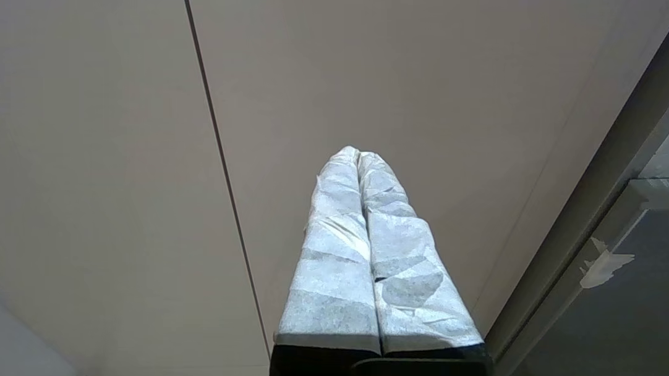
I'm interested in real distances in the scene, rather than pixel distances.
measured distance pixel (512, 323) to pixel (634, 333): 18.9 cm.
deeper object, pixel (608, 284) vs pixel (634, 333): Pixel (634, 333).
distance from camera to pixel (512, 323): 78.2 cm.
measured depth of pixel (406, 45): 39.7 cm.
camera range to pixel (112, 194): 53.1 cm.
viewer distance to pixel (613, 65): 42.4 cm.
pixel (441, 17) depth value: 37.9 cm.
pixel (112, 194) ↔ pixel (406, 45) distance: 42.3 cm.
